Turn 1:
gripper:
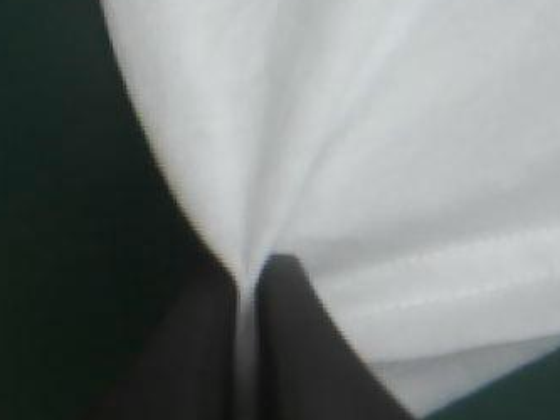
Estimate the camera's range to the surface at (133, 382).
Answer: roughly 86mm
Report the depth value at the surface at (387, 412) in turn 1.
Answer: roughly 82mm
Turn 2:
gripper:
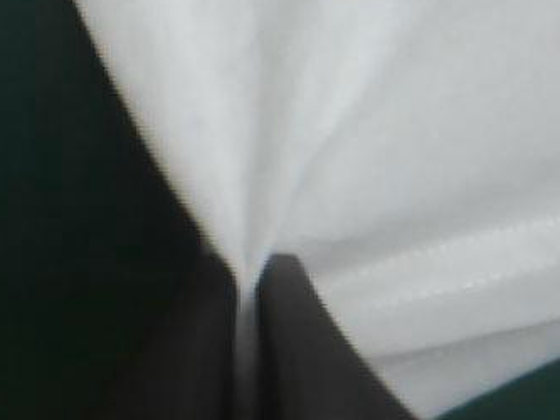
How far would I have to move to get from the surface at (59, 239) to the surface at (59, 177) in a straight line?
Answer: roughly 11mm
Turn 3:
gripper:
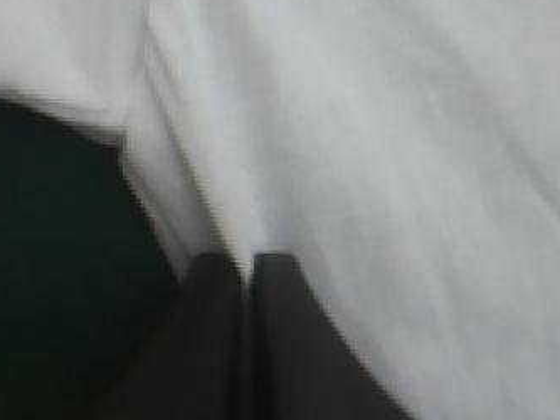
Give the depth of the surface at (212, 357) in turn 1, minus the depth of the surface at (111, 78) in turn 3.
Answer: -26mm
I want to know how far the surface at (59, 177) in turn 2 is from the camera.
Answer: roughly 143mm
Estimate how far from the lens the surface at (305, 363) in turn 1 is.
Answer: roughly 89mm
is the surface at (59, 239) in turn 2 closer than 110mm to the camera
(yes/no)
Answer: no
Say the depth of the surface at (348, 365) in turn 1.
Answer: roughly 90mm
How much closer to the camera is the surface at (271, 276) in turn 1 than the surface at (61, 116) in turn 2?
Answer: 31mm
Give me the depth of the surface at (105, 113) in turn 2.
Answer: roughly 142mm
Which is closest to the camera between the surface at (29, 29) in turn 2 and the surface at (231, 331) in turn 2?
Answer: the surface at (231, 331) in turn 2
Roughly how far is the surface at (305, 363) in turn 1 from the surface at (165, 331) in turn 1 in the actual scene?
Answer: roughly 17mm
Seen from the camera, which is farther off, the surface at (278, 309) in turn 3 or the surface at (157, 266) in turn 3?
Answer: the surface at (157, 266) in turn 3
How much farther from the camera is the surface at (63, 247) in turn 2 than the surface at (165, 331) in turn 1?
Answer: 49mm
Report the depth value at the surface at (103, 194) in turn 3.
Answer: roughly 119mm
